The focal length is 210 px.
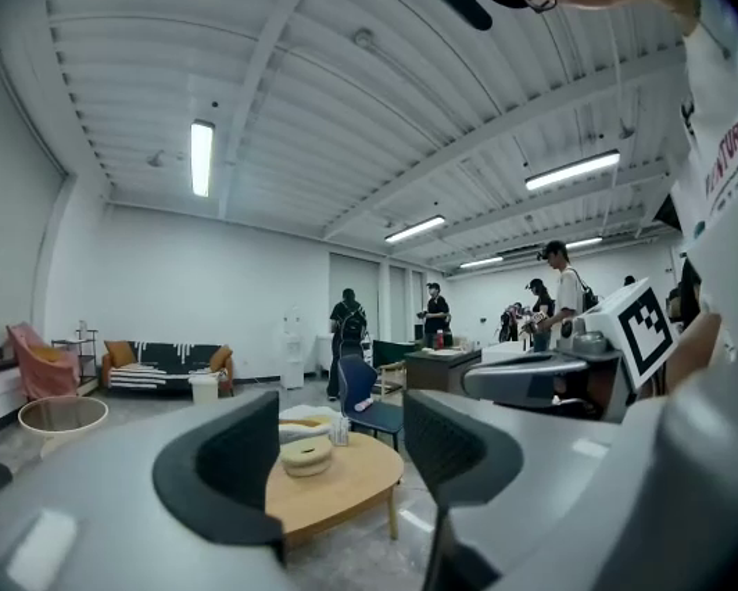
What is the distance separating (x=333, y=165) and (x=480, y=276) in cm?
549.5

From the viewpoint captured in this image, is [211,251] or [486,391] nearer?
[486,391]

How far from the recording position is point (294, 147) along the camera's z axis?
1897 mm

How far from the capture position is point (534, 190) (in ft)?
8.751

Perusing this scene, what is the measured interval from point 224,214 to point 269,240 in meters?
0.955

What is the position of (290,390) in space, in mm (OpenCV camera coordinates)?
(-1188, 1478, 2929)

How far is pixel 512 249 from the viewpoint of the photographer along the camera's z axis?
466.8cm

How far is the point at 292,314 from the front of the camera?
317.2 cm

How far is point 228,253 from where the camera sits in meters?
2.992

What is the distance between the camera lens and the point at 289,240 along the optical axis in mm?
3769

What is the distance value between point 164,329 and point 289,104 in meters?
3.300

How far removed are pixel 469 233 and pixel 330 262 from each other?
10.342 feet

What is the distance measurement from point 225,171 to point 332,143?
126.5cm

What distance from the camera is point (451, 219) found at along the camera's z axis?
3.814m

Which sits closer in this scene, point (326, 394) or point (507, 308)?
point (326, 394)

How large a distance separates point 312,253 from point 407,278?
2.824 m

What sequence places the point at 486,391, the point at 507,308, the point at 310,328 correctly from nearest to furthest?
the point at 486,391 → the point at 310,328 → the point at 507,308

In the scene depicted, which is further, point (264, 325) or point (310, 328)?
point (310, 328)

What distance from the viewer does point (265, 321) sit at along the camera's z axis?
3.323m

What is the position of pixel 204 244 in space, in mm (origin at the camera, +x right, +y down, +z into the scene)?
(-2626, -819, 2735)

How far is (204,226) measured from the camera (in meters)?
2.743

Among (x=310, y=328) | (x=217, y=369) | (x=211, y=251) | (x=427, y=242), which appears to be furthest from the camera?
(x=427, y=242)

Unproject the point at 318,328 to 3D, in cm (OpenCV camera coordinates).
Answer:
(-98.5, 64.2, 397.8)
